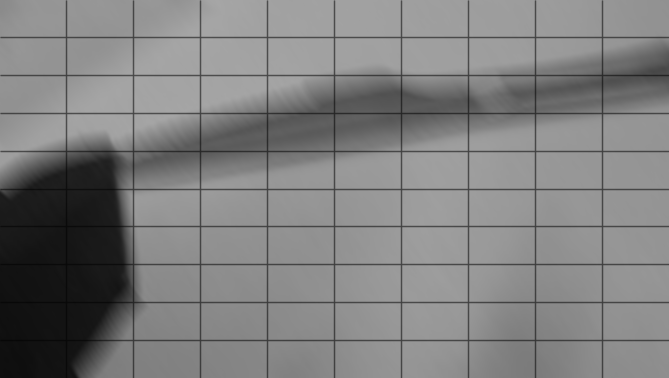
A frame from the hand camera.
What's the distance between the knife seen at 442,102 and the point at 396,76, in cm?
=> 2
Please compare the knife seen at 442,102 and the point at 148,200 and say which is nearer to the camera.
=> point at 148,200
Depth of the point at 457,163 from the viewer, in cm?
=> 18
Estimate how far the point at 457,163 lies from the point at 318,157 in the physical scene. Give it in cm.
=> 4
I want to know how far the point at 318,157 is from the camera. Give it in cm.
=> 18
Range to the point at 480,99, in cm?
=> 19
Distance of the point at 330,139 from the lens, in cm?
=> 18
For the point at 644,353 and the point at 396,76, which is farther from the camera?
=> point at 396,76
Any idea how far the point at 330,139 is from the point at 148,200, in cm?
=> 5
